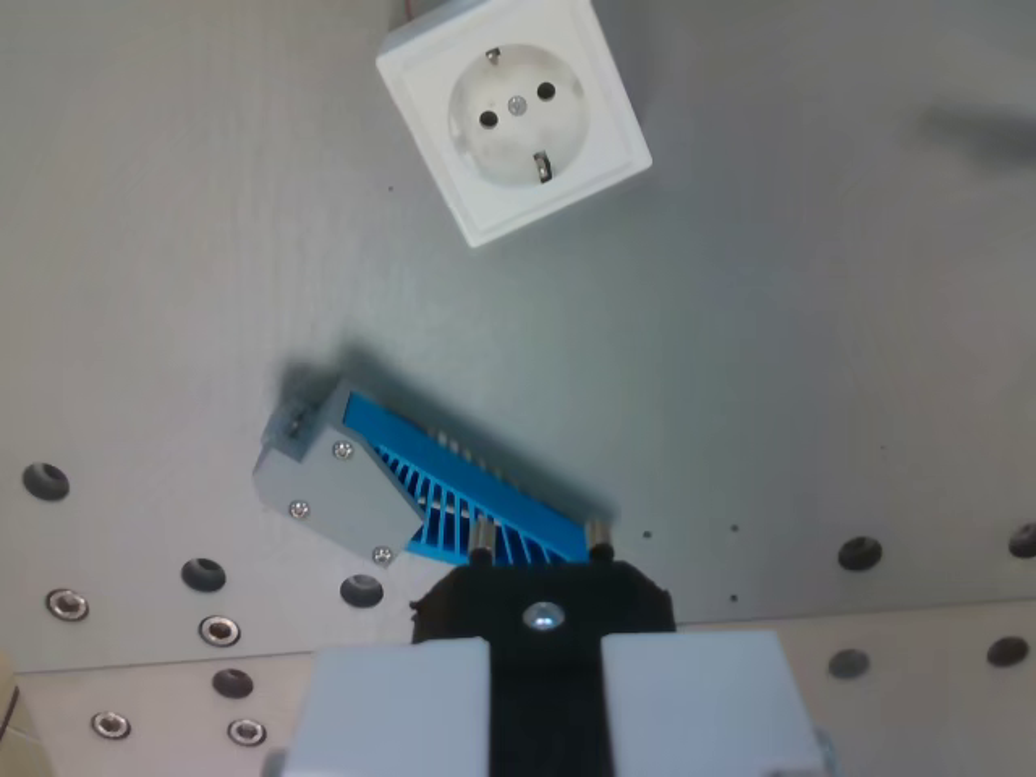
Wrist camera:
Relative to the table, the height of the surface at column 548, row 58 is 4.7 cm.
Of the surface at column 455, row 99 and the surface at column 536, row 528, the surface at column 455, row 99 is higher.
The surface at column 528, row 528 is 2.7 cm above the table.
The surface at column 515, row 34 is 5.1 cm above the table.
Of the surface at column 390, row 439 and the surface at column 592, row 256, the surface at column 390, row 439 is higher.
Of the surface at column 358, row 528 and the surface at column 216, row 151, the surface at column 358, row 528 is higher.
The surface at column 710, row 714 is 26.5 cm above the table.
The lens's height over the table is 33.7 cm.
